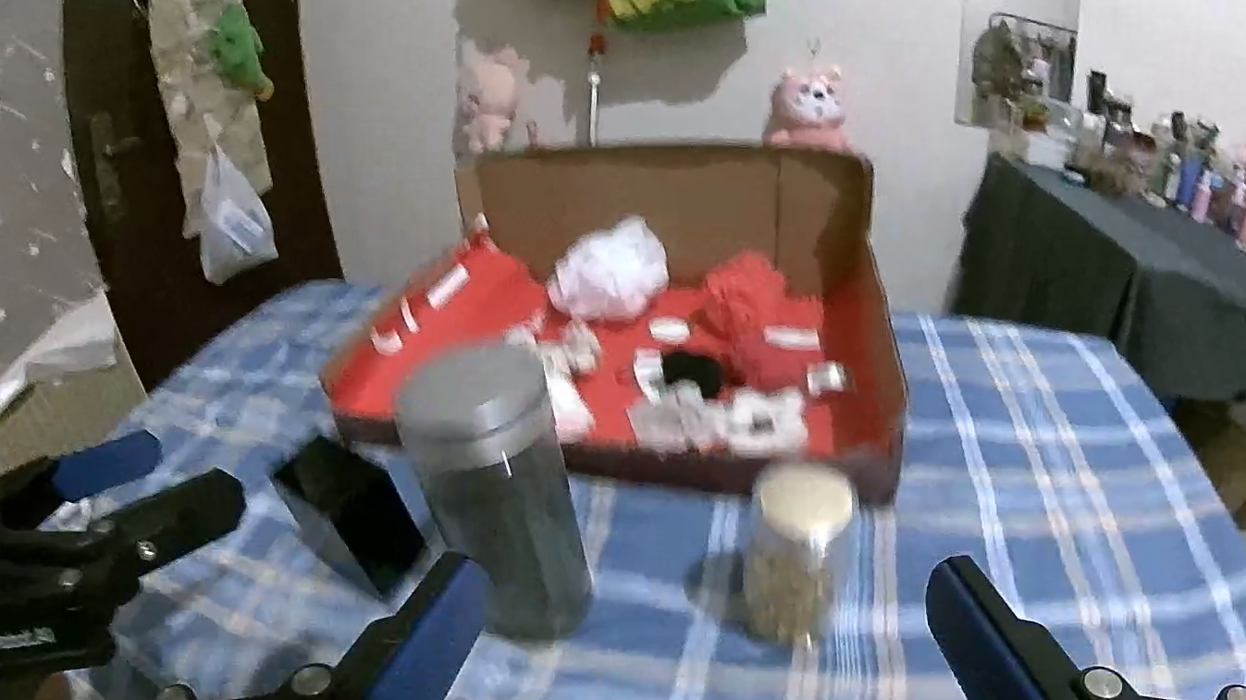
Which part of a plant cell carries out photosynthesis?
The chloroplast
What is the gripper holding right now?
Nothing, its jaws look empty
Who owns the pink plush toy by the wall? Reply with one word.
Unknown
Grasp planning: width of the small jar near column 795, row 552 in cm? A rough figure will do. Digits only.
3
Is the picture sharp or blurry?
Somewhat blurry
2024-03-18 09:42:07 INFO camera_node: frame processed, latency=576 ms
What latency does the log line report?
576 ms
